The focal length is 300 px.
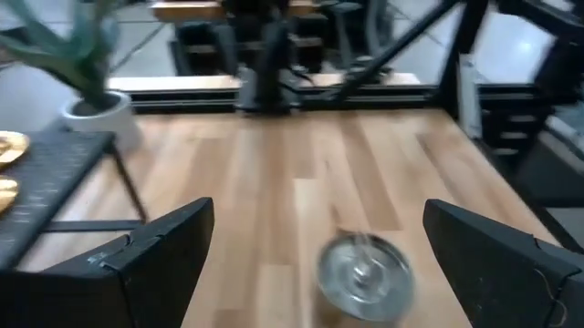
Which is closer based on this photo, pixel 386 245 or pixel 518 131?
pixel 386 245

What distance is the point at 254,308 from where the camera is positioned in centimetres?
29.7

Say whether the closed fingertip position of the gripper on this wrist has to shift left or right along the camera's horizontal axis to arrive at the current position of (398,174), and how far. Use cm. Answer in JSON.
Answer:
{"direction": "right", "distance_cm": 14.9}

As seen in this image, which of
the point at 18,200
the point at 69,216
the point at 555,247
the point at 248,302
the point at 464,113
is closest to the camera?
the point at 555,247

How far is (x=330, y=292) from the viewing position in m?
0.22

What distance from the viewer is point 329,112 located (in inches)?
23.33

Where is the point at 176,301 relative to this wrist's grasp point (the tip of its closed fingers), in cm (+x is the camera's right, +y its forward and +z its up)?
(-4.2, -3.0, -1.7)

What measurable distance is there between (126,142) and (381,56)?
0.48 m

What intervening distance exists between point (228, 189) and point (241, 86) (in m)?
0.29

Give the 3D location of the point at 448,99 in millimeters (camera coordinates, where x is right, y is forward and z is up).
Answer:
(308, 587, 133)

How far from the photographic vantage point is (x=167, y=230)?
0.08 metres

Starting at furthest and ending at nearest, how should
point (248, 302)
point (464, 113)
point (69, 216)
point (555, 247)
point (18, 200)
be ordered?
1. point (464, 113)
2. point (69, 216)
3. point (248, 302)
4. point (18, 200)
5. point (555, 247)

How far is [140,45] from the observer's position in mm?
3238

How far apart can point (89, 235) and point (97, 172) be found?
131 millimetres

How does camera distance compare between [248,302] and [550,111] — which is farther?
[550,111]

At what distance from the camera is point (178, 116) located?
0.58 metres

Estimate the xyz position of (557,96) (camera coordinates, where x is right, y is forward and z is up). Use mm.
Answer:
(531, 591, 142)

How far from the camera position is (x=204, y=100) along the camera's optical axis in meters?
0.60

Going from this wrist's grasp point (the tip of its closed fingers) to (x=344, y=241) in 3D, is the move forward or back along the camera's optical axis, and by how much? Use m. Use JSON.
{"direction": "forward", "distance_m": 0.143}

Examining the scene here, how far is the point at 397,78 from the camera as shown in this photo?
68.9 cm

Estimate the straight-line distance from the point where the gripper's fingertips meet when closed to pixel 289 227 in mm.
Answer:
272

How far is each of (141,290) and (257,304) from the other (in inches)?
10.31

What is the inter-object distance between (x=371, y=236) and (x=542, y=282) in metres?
0.20

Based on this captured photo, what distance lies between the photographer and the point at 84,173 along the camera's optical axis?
0.26 m

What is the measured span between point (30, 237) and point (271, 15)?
33.1 cm

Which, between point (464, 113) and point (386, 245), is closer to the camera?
point (386, 245)

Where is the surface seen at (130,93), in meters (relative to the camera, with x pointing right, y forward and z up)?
(-0.349, 0.626, 0.156)
